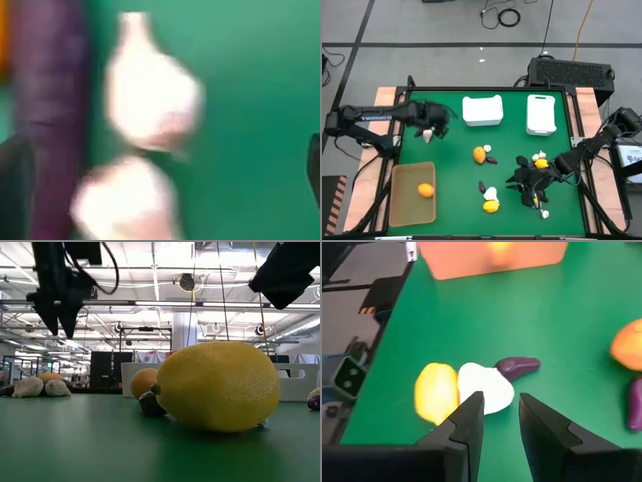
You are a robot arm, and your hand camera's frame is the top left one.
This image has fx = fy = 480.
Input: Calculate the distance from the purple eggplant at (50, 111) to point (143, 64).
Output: Straight line: 1.9 inches.
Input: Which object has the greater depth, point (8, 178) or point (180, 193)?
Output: The more distant is point (180, 193).
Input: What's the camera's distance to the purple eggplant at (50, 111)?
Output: Maybe 8.6 inches.
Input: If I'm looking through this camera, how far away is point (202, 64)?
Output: That's 9.5 inches.
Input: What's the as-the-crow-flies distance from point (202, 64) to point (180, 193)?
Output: Close to 2.6 inches.
